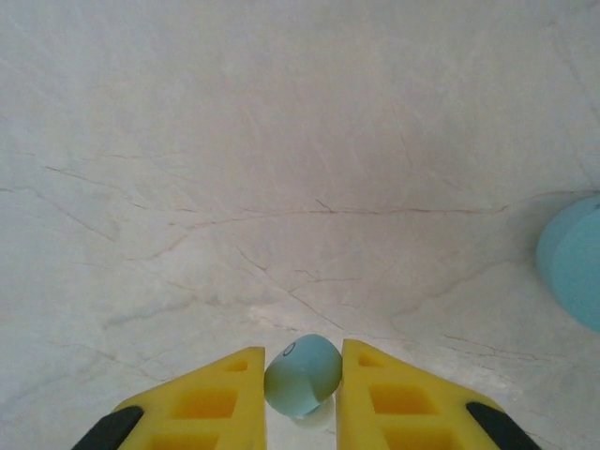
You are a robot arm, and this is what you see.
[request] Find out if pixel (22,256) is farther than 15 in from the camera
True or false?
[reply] False
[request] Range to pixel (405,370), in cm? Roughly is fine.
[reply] 7 cm from the camera.
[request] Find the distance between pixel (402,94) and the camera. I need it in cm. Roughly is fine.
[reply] Around 13 cm.
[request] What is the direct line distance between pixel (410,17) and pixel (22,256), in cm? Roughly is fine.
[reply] Close to 23 cm.
